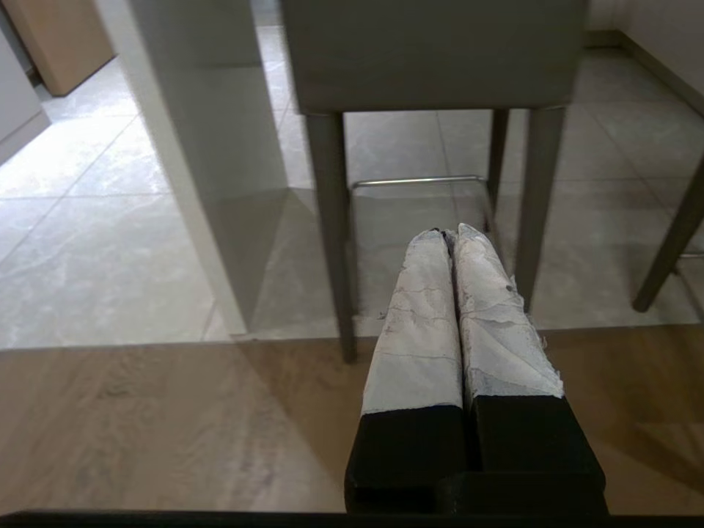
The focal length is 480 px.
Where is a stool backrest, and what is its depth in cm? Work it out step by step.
Pixel: (386, 53)
Opposite edges: (290, 56), (578, 56)
Span in pixels = 578 − 290 = 288 px
Real span ≈ 36.3 cm
Depth = focal length × real span / span in pixels = 480 × 36.3 / 288 = 60.5 cm
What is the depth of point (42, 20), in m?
1.955
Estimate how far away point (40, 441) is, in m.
0.874
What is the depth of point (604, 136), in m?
1.719
